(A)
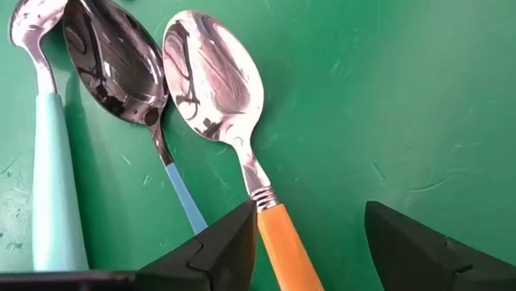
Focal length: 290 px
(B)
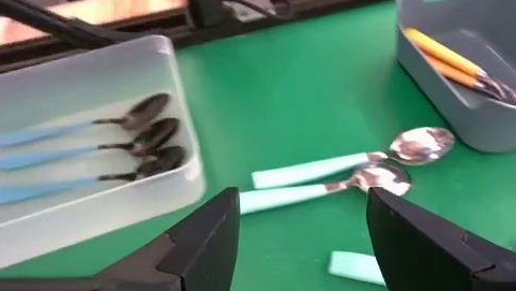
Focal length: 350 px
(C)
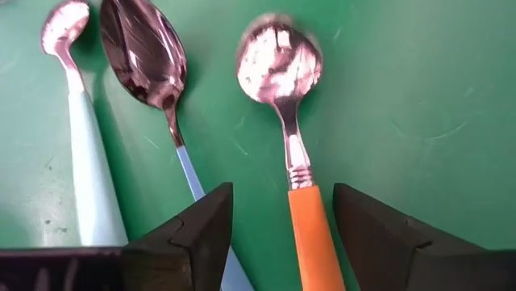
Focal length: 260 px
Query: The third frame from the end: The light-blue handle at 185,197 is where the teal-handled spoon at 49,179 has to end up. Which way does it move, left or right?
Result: right
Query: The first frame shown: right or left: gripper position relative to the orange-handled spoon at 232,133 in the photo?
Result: right
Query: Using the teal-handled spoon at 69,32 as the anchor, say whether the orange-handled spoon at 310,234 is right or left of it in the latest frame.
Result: right
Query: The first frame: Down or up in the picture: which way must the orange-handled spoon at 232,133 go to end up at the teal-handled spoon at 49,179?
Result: down
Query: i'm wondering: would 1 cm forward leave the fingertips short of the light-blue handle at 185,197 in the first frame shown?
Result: Yes
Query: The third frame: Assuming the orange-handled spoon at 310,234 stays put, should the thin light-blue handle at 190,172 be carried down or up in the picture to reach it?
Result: down
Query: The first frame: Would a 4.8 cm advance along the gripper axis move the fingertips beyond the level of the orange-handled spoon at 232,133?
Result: Yes
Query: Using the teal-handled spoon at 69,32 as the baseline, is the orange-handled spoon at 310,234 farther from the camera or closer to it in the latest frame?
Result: closer
